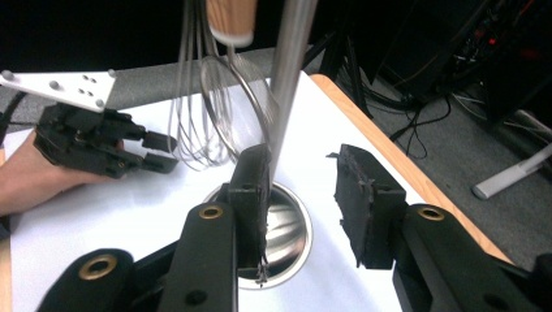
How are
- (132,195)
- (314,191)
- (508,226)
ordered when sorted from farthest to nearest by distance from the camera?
(508,226) > (314,191) > (132,195)

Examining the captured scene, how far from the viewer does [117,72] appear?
4.218ft

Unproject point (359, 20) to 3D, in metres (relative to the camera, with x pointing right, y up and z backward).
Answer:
(0.416, 0.667, -1.387)

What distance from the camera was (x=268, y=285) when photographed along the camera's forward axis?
0.31m

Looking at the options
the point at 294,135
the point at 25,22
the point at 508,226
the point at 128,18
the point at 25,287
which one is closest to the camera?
the point at 25,287

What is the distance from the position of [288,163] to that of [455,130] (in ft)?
4.93

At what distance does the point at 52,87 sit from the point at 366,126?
1.522 feet

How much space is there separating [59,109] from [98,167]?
0.211 feet

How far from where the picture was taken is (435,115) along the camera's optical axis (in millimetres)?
1626

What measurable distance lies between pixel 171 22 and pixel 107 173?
3.616 feet

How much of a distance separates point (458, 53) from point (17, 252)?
1.80m

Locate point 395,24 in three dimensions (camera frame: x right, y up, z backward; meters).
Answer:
(0.519, 0.572, -1.222)

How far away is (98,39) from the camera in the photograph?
3.599ft

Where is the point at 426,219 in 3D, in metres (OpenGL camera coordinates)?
(0.036, -0.015, -0.067)

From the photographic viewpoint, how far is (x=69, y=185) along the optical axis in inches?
11.91

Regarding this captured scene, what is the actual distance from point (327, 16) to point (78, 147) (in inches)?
61.95

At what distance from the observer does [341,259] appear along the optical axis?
1.137 feet

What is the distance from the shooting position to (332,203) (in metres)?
0.40

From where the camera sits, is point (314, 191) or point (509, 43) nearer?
point (314, 191)

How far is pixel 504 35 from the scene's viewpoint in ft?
5.07

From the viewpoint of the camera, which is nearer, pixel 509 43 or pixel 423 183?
pixel 423 183

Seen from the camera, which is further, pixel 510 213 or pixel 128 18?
pixel 510 213

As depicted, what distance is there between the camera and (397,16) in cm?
119.7
